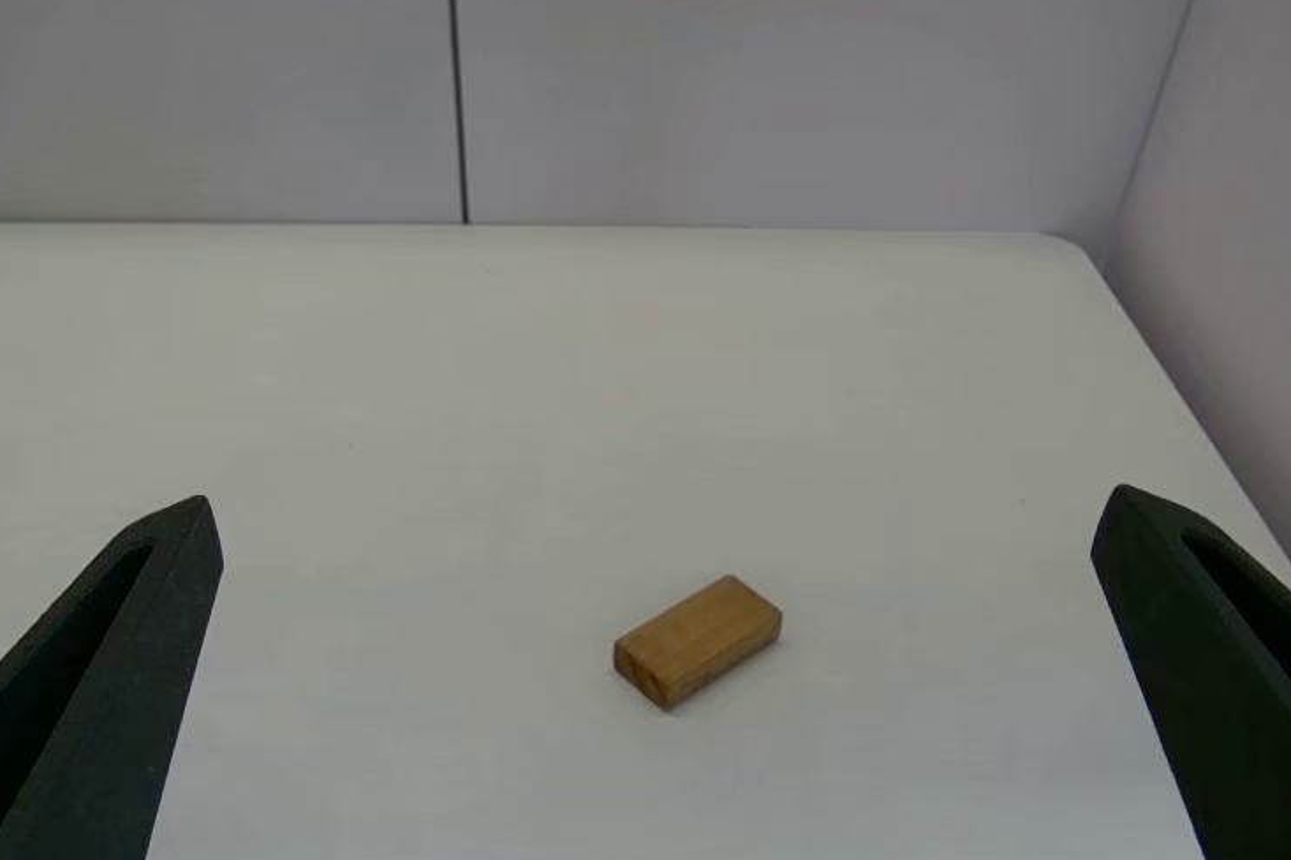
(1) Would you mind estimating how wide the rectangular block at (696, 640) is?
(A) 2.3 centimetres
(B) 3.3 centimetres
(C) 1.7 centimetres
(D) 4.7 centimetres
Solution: (B) 3.3 centimetres
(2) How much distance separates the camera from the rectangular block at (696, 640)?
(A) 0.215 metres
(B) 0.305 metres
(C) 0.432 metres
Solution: (C) 0.432 metres
